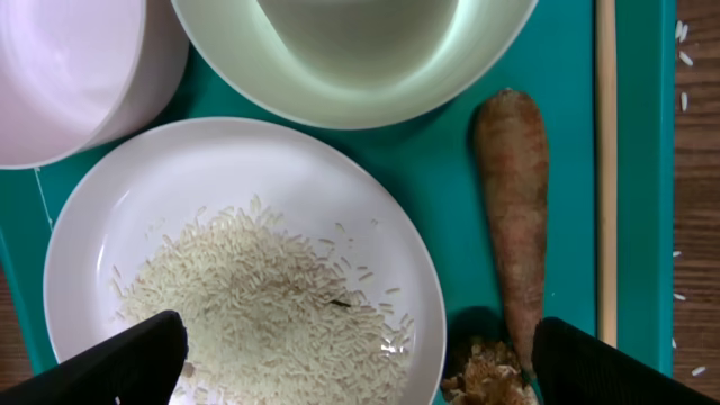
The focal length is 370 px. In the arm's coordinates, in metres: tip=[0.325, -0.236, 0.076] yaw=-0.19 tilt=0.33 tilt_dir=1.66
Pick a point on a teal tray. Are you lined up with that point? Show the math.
Teal tray: pixel (413, 153)
Spot straight below the gripper: (373, 253)
Error right in the image ≈ 0.017 m
Error up in the image ≈ 0.046 m
Image right, in the arm's axes = (cos(yaw), sin(yaw)) = (cos(-0.19), sin(-0.19)) = (0.982, -0.189)
Image up, in the arm's axes = (-sin(yaw), cos(yaw)) = (0.189, 0.982)
Move = error right · image right + error up · image up = 0.017 · (0.982, -0.189) + 0.046 · (0.189, 0.982) = (0.025, 0.042) m
Goal = tip + move = (0.325, -0.236) + (0.025, 0.042) = (0.350, -0.194) m
Length of the move = √(0.025² + 0.042²) = 0.049 m
Lined up (within 0.02 m)? 0.049 ≥ 0.02, so no
